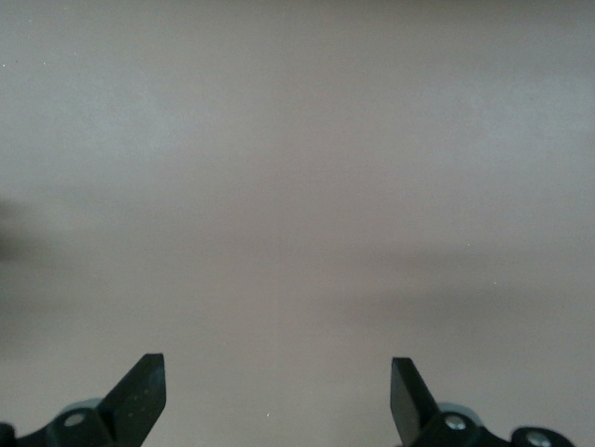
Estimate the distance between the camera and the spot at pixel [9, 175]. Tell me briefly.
Roughly 56.5 centimetres from the viewpoint.
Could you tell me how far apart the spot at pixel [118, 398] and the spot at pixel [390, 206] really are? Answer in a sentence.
That's roughly 51.3 centimetres.
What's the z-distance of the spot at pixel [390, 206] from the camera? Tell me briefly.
Roughly 58.6 centimetres from the viewpoint.
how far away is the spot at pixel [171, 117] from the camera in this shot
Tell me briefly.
56.0 centimetres or so.
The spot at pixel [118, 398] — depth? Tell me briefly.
12.0 centimetres, roughly.
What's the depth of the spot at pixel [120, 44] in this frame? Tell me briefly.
54.4 centimetres.
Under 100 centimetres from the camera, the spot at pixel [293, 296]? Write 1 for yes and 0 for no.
1
